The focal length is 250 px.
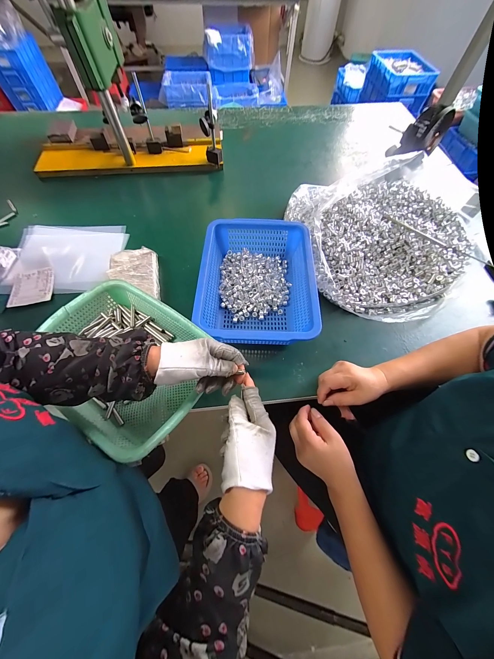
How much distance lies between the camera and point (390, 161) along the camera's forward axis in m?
0.67

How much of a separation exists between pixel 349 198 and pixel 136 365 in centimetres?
66.3

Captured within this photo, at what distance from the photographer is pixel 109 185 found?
0.82 metres

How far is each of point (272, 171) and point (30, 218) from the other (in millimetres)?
775

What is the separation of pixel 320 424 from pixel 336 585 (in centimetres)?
102.3

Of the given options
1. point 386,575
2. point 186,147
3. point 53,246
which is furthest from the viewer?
point 186,147

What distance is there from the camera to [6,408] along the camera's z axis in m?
0.21

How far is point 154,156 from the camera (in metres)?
0.87

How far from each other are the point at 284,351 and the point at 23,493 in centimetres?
43.3

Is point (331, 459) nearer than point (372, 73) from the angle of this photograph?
Yes

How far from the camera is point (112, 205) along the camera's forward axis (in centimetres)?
77.4

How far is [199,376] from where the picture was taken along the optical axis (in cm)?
31.0

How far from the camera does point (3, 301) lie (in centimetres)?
58.5

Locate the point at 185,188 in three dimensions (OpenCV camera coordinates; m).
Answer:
(-0.206, -0.473, 0.824)

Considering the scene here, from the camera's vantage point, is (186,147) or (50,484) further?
(186,147)

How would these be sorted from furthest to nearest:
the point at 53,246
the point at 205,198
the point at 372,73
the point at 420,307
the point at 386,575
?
the point at 372,73 > the point at 205,198 > the point at 53,246 > the point at 420,307 > the point at 386,575

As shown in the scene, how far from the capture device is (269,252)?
24.72 inches

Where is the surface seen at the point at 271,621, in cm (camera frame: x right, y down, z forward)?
(8.7, 103.9, 87.3)

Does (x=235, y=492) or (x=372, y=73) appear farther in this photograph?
(x=372, y=73)

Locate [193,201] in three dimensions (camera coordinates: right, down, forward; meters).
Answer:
(-0.174, -0.416, 0.797)

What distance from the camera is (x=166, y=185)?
0.83 metres

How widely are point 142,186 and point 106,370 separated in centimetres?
75.9

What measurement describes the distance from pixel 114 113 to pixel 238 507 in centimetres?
99.1
